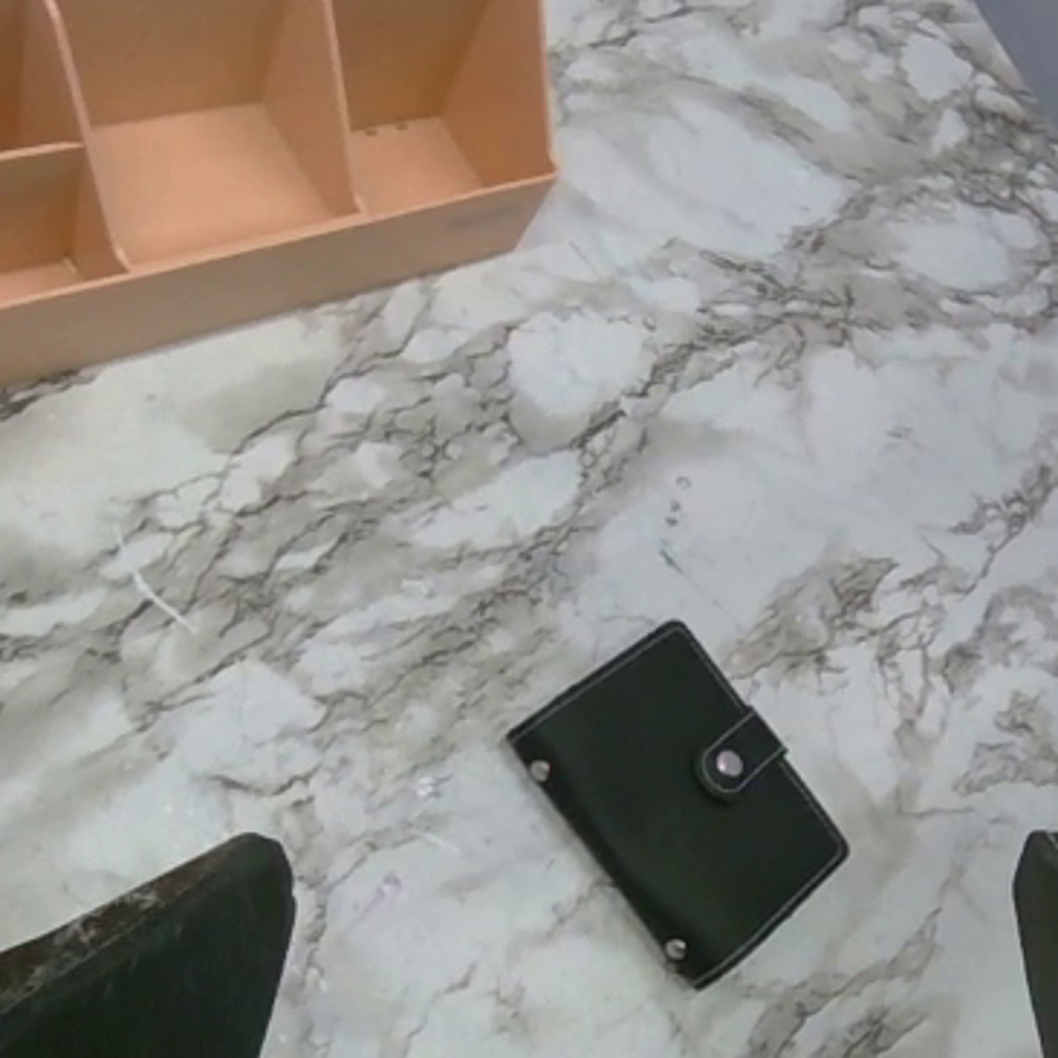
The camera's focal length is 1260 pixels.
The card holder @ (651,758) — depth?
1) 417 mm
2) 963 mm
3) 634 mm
1) 417 mm
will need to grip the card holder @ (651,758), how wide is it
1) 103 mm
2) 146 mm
1) 103 mm
